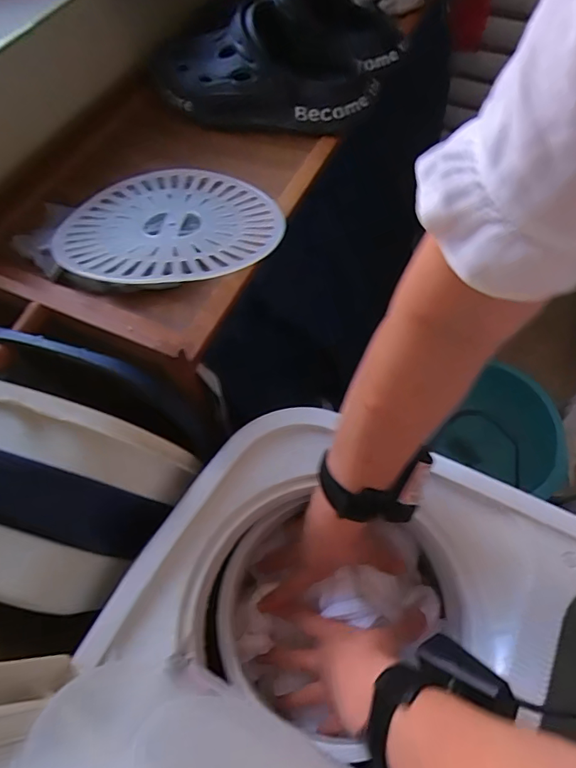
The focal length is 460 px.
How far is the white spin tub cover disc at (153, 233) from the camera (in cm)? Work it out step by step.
Endpoints: (52, 235), (284, 235)
Real size ≈ 23.8 cm
Apparent size = 284 - 52 = 232 px
Depth = focal length * real size / apparent size = 460 * 23.8 / 232 = 47.2 cm
